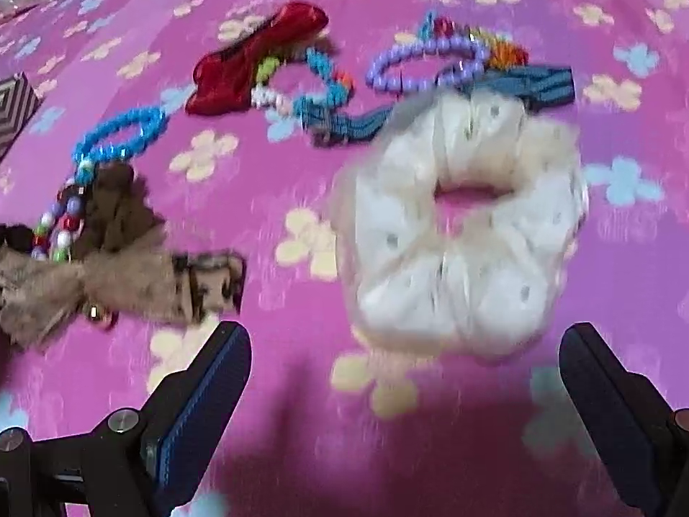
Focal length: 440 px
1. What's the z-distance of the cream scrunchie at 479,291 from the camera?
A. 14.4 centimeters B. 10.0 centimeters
A.
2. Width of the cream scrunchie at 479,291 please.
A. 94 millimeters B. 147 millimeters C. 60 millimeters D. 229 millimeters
A.
